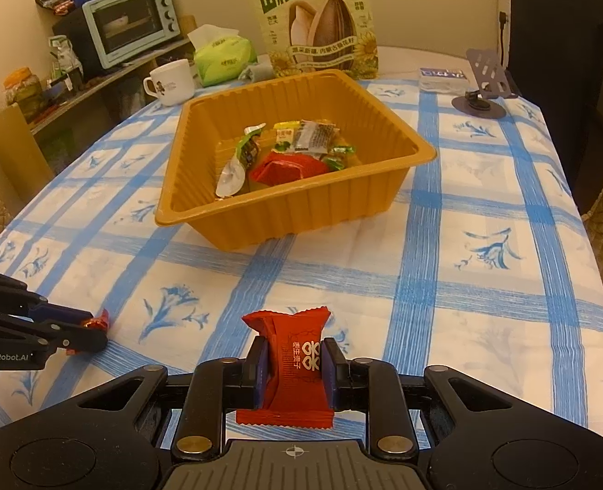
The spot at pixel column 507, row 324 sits 200 millimeters from the camera.
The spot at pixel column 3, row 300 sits 188 millimeters from the camera.
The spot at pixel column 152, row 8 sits 1094 millimeters from the camera.
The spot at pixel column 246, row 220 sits 259 millimeters from the camera.
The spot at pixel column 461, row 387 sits 76 millimeters from the camera.
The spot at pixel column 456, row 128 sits 402 millimeters from the camera.
